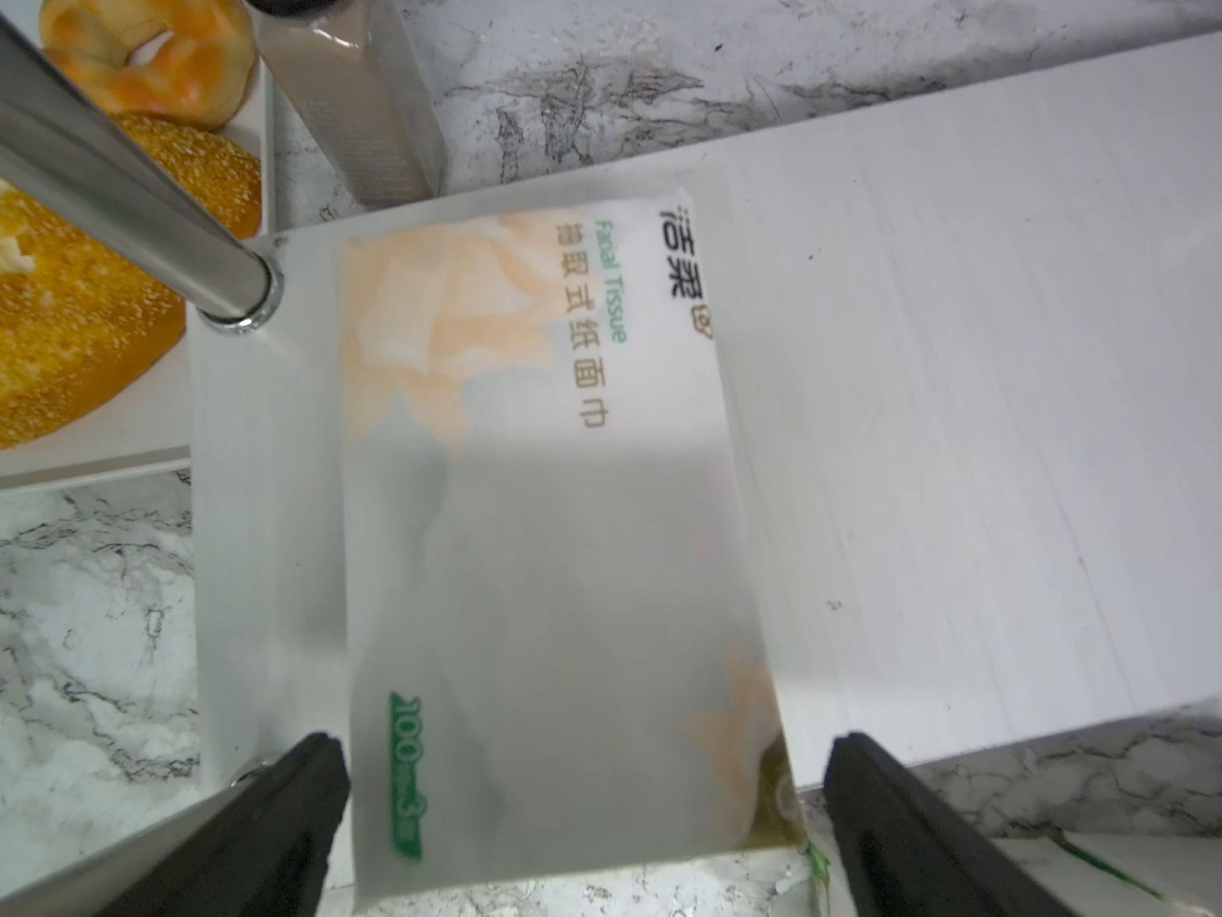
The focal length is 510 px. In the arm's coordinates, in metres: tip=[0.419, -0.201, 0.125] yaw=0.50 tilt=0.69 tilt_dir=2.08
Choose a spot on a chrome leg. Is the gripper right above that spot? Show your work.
Chrome leg: pixel (143, 197)
Going straight down, the gripper lands at: (574, 757)
Error right in the image ≈ -0.104 m
Error up in the image ≈ 0.117 m
Image right, in the arm's axes = (cos(yaw), sin(yaw)) = (cos(0.50), sin(0.50)) = (0.878, 0.479)
Image up, in the arm's axes = (-sin(yaw), cos(yaw)) = (-0.479, 0.878)
Move = error right × image right + error up × image up = -0.104 × (0.878, 0.479) + 0.117 × (-0.479, 0.878) = (-0.147, 0.053) m
Goal = tip + move = (0.419, -0.201) + (-0.147, 0.053) = (0.272, -0.148) m
Distance to move = √((-0.147)² + 0.053²) = 0.156 m
Lined up (within 0.02 m)? 0.156 ≥ 0.02, so no
